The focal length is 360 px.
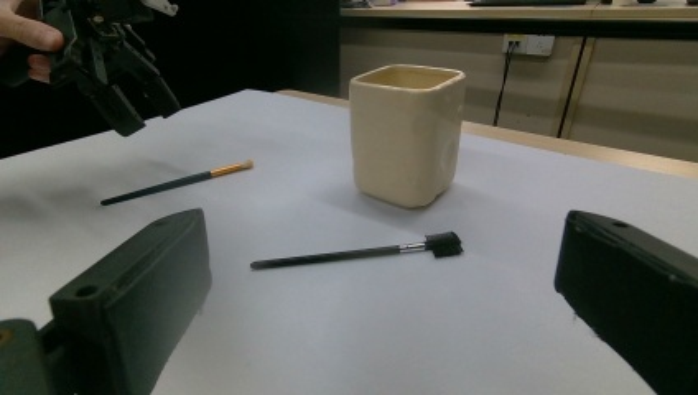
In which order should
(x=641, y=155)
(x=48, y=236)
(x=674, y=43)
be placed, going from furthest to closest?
1. (x=674, y=43)
2. (x=641, y=155)
3. (x=48, y=236)

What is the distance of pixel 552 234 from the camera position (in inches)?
11.33

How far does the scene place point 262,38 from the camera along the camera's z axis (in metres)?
1.21

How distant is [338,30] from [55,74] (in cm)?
129.9

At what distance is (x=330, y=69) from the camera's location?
146.4 cm

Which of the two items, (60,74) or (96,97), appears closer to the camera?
(60,74)

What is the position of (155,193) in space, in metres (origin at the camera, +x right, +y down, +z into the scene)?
(-0.205, -0.003, 0.378)

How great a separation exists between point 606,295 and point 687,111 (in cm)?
150.6

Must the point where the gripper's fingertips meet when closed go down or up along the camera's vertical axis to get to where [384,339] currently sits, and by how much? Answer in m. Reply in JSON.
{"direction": "down", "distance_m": 0.079}

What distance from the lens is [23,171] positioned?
438 millimetres

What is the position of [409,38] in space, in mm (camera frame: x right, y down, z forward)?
(267, -694, 1567)

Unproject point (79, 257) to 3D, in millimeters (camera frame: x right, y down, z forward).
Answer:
(-220, 50, 290)

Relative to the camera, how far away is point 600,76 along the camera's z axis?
1235mm

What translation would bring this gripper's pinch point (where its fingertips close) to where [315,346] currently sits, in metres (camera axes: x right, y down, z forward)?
(-0.028, 0.082, 0.097)

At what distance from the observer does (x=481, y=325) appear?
216mm

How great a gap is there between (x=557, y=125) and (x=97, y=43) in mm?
1493

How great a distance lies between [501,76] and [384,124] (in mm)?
1317

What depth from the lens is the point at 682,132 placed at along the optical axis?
116.6cm

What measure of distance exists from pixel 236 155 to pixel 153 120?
236mm

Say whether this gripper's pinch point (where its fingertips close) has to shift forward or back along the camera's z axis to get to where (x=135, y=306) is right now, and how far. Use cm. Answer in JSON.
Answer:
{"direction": "back", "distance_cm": 5.6}

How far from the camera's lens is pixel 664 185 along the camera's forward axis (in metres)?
0.35

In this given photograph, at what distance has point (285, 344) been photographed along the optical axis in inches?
8.35

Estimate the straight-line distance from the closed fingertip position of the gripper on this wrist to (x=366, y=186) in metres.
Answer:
0.23

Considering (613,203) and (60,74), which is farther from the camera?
(613,203)

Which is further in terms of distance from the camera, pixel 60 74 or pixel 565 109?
pixel 565 109

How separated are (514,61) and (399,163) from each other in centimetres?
130.3

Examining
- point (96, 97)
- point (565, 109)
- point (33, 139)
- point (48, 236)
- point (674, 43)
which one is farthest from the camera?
point (565, 109)
